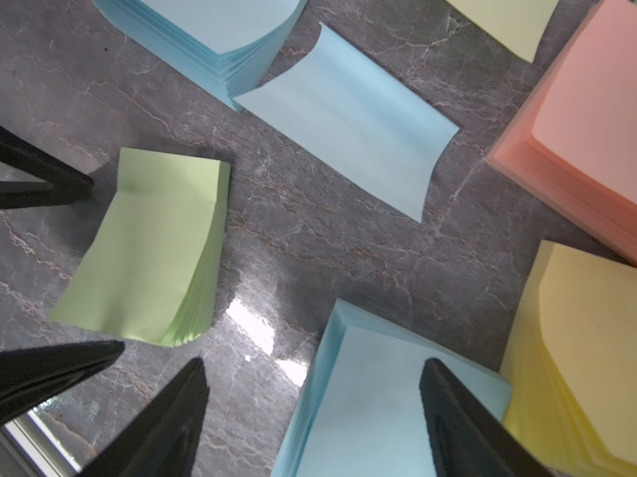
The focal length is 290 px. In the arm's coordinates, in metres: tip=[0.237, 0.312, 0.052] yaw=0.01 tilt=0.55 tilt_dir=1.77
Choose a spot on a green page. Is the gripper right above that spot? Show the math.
Green page: pixel (140, 291)
Spot straight below the gripper: (321, 344)
Gap right in the picture ~ -0.082 m
Gap up in the picture ~ 0.019 m
Picture right, in the arm's axes = (cos(yaw), sin(yaw)) = (cos(0.01), sin(0.01)) = (1.000, 0.010)
Picture up, in the arm's axes = (-sin(yaw), cos(yaw)) = (-0.010, 1.000)
Move = gap right * picture right + gap up * picture up = -0.082 * (1.000, 0.010) + 0.019 * (-0.010, 1.000) = (-0.082, 0.018) m
New position = tip + move = (0.237, 0.312) + (-0.082, 0.018) = (0.155, 0.330) m
Length of the move = sqrt((-0.082)**2 + 0.018**2) = 0.084 m
Lined up (within 0.02 m)? 0.084 >= 0.02, so no
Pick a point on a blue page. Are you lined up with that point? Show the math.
Blue page: pixel (334, 103)
Spot straight below the gripper: (321, 344)
Gap right in the picture ~ 0.006 m
Gap up in the picture ~ 0.101 m
Picture right, in the arm's axes = (cos(yaw), sin(yaw)) = (cos(0.01), sin(0.01)) = (1.000, 0.010)
Picture up, in the arm's axes = (-sin(yaw), cos(yaw)) = (-0.010, 1.000)
Move = gap right * picture right + gap up * picture up = 0.006 * (1.000, 0.010) + 0.101 * (-0.010, 1.000) = (0.005, 0.101) m
New position = tip + move = (0.237, 0.312) + (0.005, 0.101) = (0.242, 0.413) m
Length of the move = sqrt(0.005**2 + 0.101**2) = 0.101 m
Lined up (within 0.02 m)? 0.101 >= 0.02, so no
